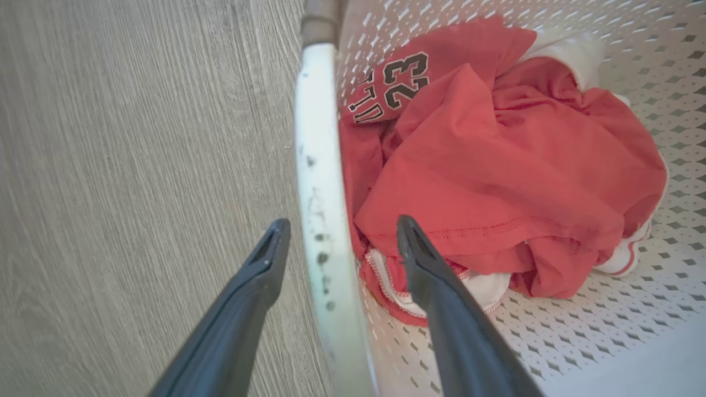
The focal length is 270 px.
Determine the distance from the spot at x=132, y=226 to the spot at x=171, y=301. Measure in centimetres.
About 7.0 cm
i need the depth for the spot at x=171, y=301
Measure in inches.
About 8.7 in
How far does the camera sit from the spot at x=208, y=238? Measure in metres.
About 0.222 m
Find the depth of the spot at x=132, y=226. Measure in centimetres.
About 21.1 cm
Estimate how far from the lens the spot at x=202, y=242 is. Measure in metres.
About 0.221 m
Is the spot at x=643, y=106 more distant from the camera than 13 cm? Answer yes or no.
Yes
